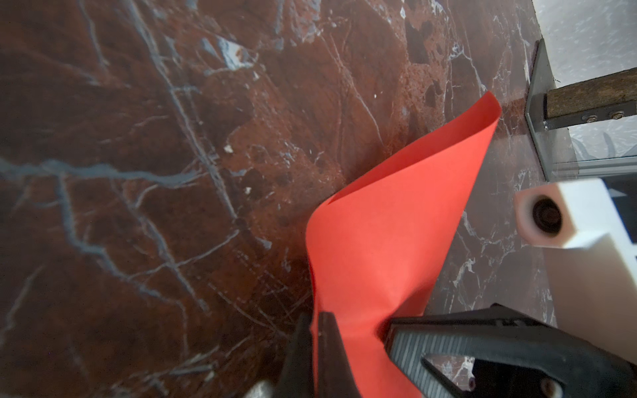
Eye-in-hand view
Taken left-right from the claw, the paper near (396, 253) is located 4 centimetres to the right.
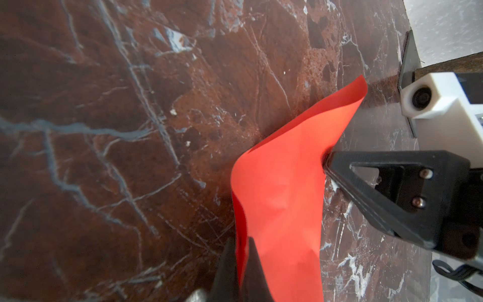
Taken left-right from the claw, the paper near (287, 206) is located 3 centimetres to the right.
